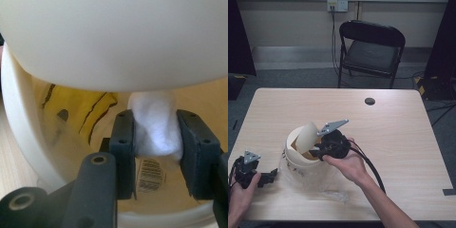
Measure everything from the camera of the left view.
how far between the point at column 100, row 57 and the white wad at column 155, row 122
Around 1.5 inches
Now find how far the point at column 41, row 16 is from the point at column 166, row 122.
Around 2.6 inches
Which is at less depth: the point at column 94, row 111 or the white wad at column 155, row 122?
The white wad at column 155, row 122
